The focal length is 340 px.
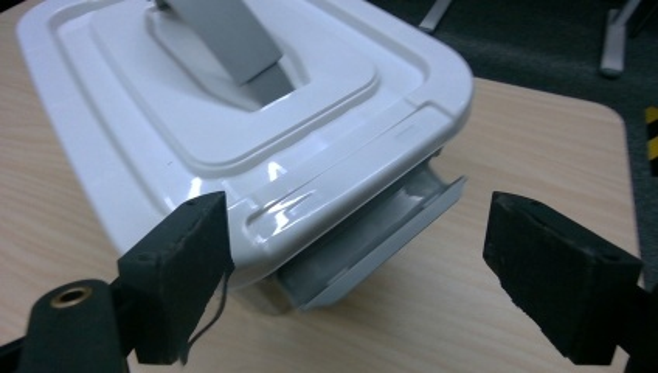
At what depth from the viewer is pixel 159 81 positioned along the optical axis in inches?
6.27

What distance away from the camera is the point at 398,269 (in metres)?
0.241

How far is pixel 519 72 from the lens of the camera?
131.7cm

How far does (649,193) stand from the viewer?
985 mm

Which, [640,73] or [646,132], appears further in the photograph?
[640,73]

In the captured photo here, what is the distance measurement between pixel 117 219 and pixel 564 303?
0.428 ft

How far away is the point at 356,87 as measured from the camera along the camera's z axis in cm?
15.4

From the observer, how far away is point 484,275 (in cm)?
23.5

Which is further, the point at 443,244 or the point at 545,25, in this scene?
the point at 545,25

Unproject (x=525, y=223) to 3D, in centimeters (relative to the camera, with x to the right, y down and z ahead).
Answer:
(4.6, 0.9, 7.8)

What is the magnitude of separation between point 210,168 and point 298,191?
0.036 m

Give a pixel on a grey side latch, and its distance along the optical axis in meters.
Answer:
(380, 240), 0.143 meters

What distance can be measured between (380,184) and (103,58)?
0.160 metres

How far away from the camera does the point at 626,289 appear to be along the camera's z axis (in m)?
0.062

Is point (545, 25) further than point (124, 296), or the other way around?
point (545, 25)

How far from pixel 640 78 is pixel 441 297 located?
5.242 ft

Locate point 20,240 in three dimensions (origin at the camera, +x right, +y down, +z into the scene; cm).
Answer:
(-24.4, 4.3, 26.6)

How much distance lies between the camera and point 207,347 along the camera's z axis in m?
0.215
